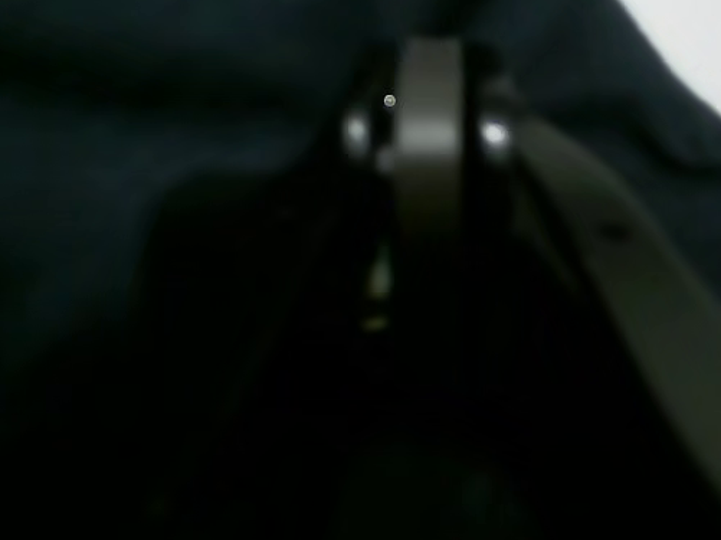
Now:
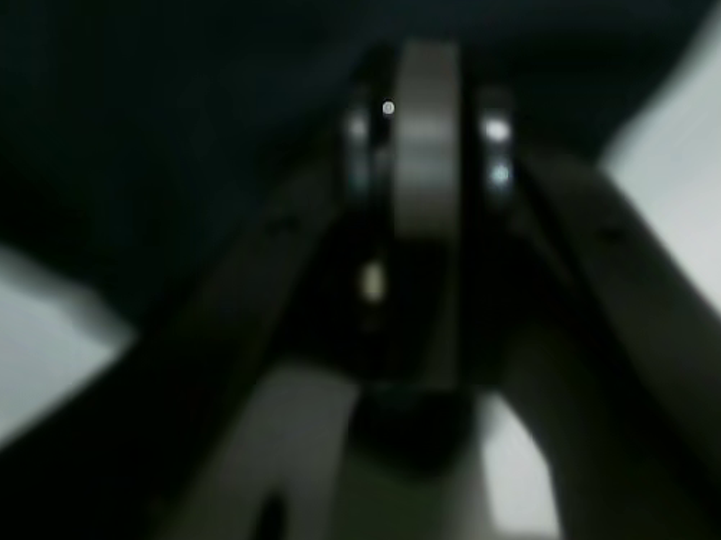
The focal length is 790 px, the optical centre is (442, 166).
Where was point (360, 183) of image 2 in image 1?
on the gripper
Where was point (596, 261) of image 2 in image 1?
on the gripper
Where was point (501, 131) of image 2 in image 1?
on the gripper
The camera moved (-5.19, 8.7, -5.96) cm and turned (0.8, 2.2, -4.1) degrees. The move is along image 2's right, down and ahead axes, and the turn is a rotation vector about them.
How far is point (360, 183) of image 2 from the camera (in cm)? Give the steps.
Same point in image 1: it moves with the camera, so can't triangulate
Estimated depth ≈ 9.3 cm
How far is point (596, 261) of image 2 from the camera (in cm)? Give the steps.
Same point in image 1: it moves with the camera, so can't triangulate
Estimated depth ≈ 7.6 cm
